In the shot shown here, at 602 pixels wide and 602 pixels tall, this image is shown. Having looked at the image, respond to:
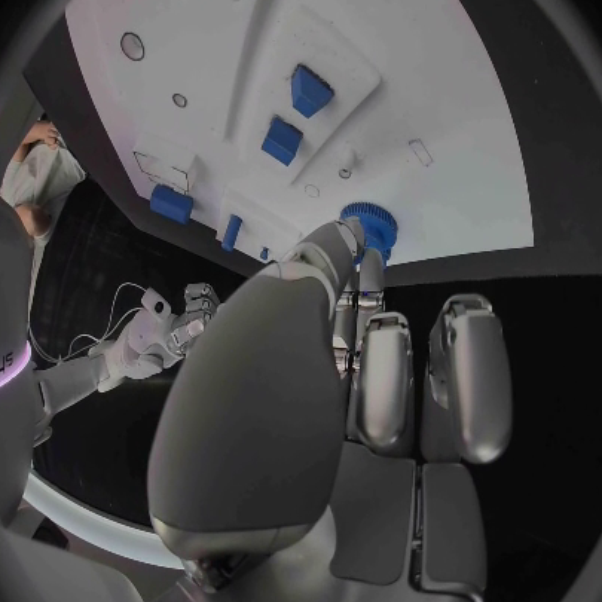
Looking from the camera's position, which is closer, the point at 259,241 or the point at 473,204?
the point at 473,204

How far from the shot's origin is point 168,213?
24.0 cm

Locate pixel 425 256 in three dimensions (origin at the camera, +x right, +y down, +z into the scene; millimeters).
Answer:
(136, -42, 194)

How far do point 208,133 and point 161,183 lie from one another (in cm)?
13.3

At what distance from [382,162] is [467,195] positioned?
0.213 ft

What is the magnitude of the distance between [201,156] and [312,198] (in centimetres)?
11.8

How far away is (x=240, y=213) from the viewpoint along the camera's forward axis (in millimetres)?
233

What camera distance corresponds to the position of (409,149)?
10.4 centimetres

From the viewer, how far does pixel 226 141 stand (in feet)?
0.487

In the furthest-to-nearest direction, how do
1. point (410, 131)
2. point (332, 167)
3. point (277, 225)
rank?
point (277, 225), point (332, 167), point (410, 131)

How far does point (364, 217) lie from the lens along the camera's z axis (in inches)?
6.47

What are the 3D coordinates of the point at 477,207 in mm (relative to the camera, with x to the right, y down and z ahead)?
(130, -59, 110)

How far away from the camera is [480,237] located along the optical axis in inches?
5.13

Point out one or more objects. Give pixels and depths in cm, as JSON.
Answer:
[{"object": "gear", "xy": [369, 231], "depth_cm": 16.9}]

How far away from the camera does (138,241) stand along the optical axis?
98.9cm

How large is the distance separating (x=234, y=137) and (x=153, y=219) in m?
0.396

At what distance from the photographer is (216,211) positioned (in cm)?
27.5
